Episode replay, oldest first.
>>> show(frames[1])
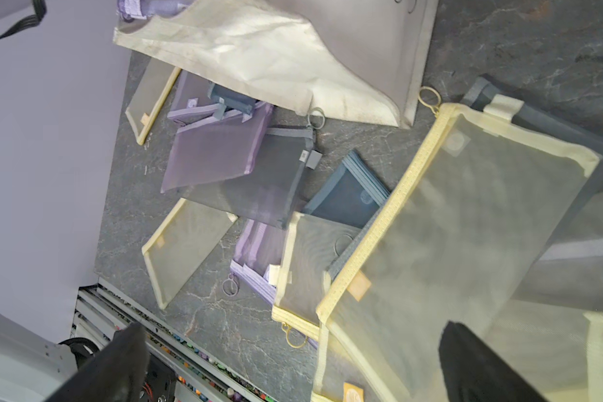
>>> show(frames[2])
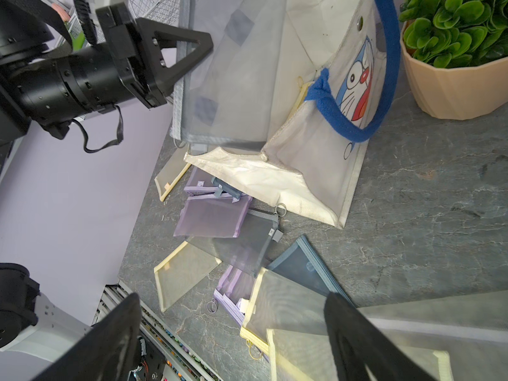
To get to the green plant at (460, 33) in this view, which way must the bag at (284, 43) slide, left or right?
Right
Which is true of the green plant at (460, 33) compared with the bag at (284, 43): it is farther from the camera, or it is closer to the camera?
Closer
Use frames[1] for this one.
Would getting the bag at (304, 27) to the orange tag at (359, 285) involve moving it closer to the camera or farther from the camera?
Farther
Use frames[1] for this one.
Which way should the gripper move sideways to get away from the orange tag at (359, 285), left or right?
Left
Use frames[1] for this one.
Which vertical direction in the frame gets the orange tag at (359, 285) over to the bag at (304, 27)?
Up
